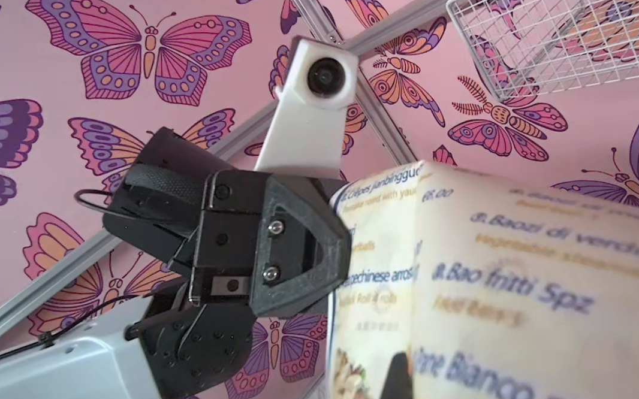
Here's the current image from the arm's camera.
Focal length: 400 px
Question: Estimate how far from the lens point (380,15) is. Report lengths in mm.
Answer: 626 millimeters.

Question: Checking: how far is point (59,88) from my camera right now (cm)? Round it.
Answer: 68 centimeters.

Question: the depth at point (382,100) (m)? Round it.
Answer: 0.80 meters.

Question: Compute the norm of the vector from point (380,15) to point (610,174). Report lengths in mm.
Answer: 411 millimeters.

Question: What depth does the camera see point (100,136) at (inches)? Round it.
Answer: 27 inches.

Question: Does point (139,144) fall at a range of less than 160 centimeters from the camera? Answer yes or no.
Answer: Yes.

